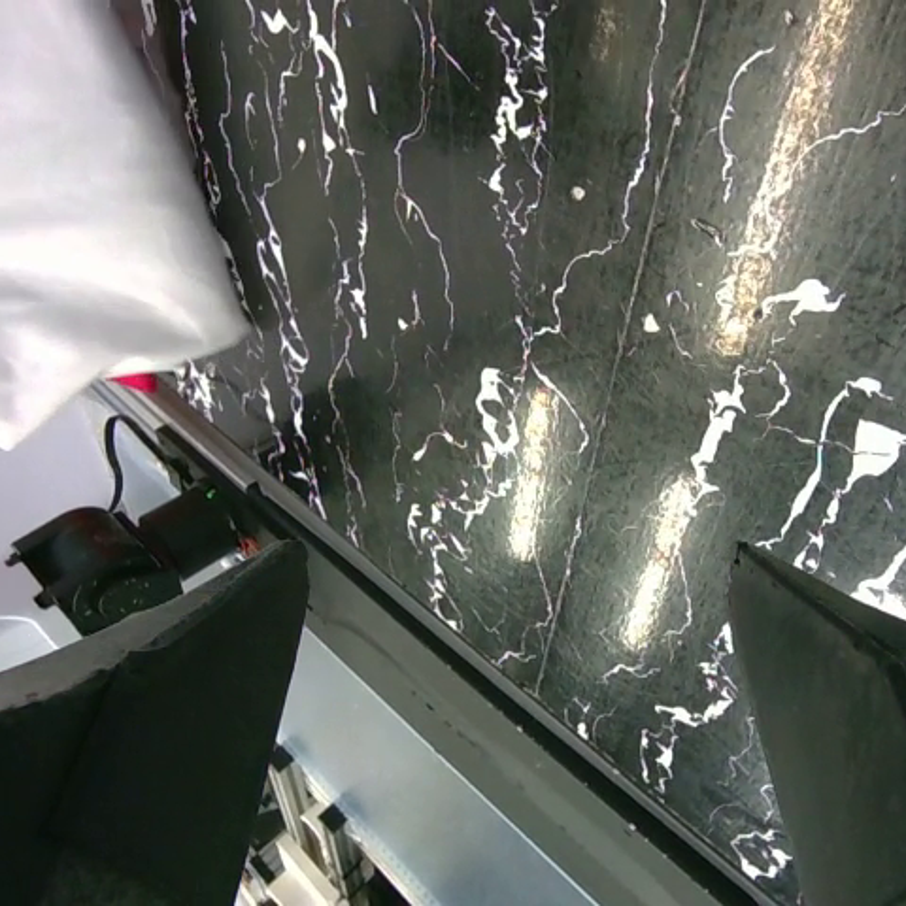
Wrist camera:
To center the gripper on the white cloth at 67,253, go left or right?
left
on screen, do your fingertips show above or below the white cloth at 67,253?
below
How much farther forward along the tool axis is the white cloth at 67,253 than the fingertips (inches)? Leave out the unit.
9.4
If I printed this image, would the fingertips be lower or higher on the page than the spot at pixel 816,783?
higher
